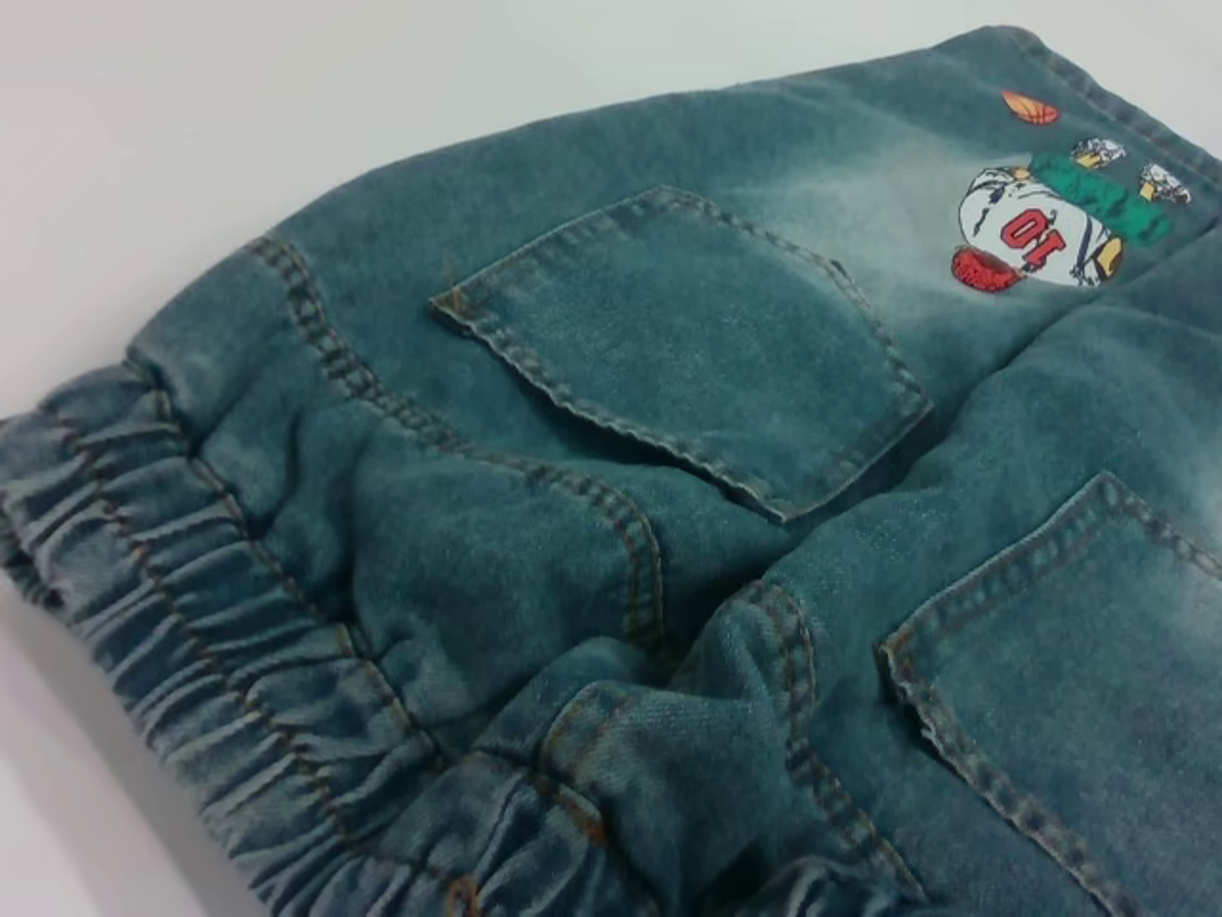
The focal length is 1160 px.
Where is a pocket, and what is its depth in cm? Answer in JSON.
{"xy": [669, 323], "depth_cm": 33.2}
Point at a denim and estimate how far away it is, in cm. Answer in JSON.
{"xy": [673, 505], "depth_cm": 27.1}
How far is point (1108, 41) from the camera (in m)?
0.586
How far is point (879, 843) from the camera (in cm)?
24.3
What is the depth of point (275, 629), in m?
0.236
